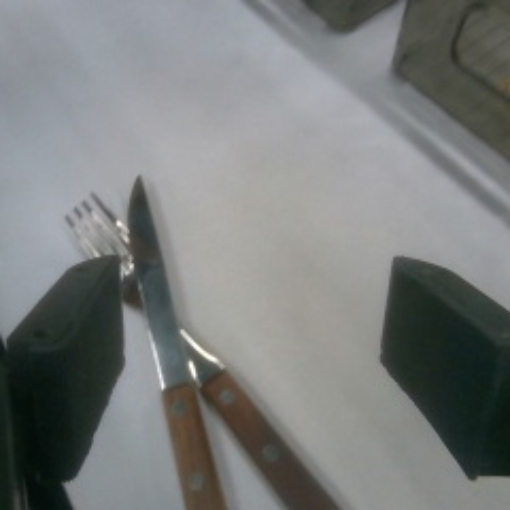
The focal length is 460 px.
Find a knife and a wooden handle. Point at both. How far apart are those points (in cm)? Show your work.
Knife: pixel (198, 477), depth ~ 17.4 cm
Wooden handle: pixel (298, 483), depth ~ 16.8 cm
Gap in the image plane ~ 3.7 cm
Depth gap = 17.4 - 16.8 = 0.6 cm
Distance = sqrt(gap in the image plane**2 + depth gap**2) = sqrt(3.7**2 + 0.6**2) = 3.7 cm
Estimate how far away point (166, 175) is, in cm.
24.5
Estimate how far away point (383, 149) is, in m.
0.23
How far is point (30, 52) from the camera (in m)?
0.30
